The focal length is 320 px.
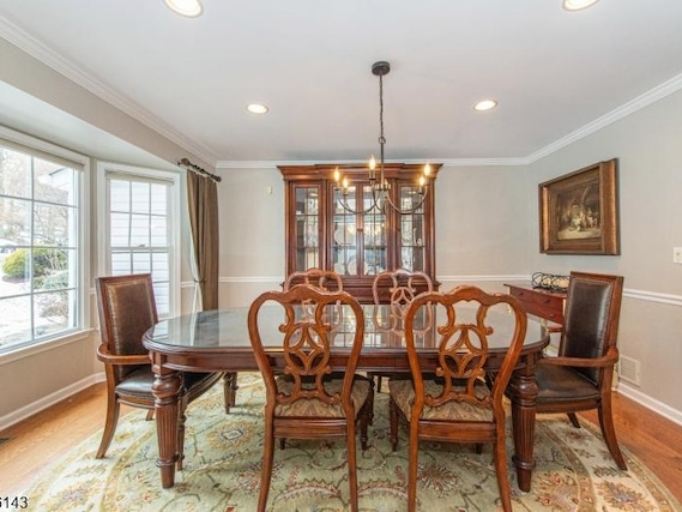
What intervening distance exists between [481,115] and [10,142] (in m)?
3.53

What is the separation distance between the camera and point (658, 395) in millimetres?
2242

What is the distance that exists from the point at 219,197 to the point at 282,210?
78 cm

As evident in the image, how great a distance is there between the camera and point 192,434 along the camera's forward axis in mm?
2085

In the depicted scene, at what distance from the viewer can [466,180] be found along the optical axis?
3.85m

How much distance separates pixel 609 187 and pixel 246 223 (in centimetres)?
368

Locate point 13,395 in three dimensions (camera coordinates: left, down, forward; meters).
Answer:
(2.27, 0.97, 2.28)

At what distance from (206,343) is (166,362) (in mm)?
217

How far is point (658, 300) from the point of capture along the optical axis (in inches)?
89.5

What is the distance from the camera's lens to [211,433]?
6.88 ft

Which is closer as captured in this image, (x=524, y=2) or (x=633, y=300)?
(x=524, y=2)

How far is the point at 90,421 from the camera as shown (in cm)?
228

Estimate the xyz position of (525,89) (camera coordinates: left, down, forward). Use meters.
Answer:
(-1.30, -1.17, 2.22)

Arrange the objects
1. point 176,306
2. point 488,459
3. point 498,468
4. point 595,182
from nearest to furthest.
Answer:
point 498,468 < point 488,459 < point 595,182 < point 176,306

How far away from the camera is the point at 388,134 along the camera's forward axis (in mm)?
3040

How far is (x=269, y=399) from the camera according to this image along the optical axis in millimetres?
1436

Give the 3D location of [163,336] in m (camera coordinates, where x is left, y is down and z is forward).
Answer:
(0.92, 0.42, 1.69)

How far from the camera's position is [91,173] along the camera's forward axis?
2.97 metres

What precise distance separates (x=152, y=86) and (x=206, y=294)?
206cm

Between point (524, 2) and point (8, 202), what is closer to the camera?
point (524, 2)

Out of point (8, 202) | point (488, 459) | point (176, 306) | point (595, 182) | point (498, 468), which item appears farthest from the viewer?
point (176, 306)

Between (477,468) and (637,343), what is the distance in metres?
1.79

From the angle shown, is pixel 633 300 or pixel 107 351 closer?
pixel 107 351
